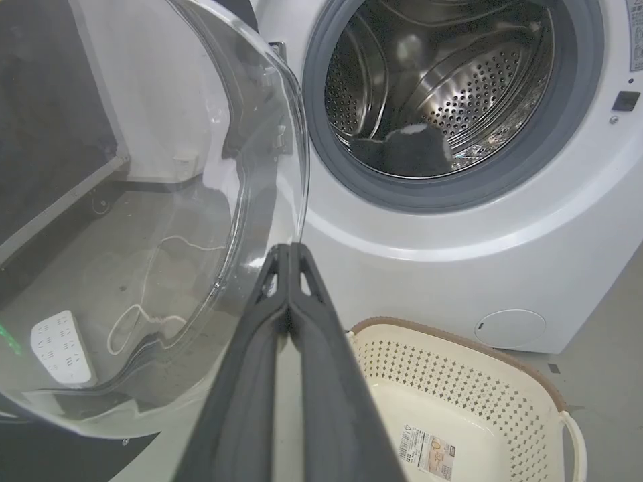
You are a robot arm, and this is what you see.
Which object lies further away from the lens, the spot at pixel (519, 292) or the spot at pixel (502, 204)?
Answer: the spot at pixel (519, 292)
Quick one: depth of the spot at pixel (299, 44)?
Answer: 383mm
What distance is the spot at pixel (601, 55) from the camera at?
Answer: 355mm
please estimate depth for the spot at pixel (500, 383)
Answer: 512mm
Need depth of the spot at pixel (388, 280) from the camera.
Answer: 572mm
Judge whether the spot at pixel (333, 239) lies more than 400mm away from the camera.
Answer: yes
